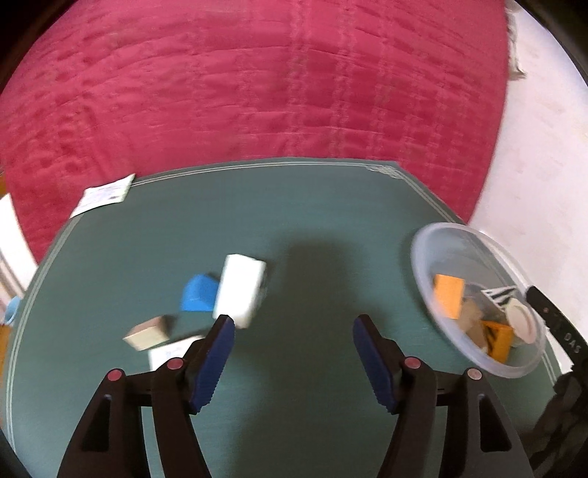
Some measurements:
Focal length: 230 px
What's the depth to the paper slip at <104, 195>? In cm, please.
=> Approx. 33.2 cm
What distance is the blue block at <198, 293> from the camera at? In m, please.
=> Approx. 0.181 m
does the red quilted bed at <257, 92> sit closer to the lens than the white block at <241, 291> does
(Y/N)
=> N
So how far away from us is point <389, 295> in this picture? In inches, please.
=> Approx. 8.4 in
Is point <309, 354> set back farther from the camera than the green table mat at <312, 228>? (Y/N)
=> N
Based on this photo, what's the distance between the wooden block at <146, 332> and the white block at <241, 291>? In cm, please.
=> Approx. 8.8 cm
